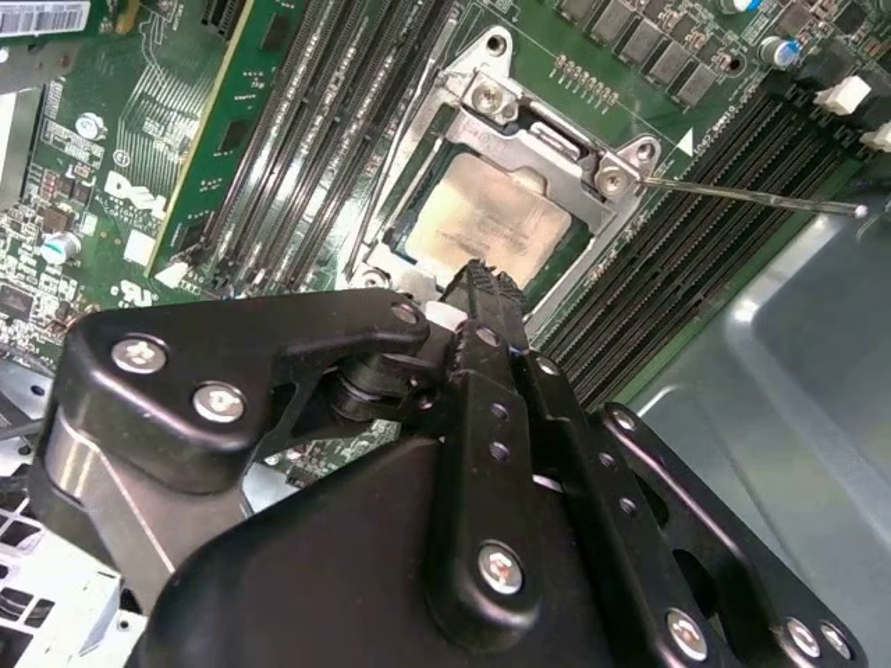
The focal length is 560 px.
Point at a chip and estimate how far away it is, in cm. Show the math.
Pixel: (478, 215)
Opposite edges: (429, 197), (538, 269)
Span in pixels = √((538 − 429)² + (269 − 197)²) = 131 px
True span ≈ 4.3 cm
Distance = focal length × true span / span in pixels = 560 × 4.3 / 131 = 18.4 cm
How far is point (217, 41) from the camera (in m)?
0.155
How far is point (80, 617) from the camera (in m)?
0.217
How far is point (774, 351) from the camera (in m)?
0.178
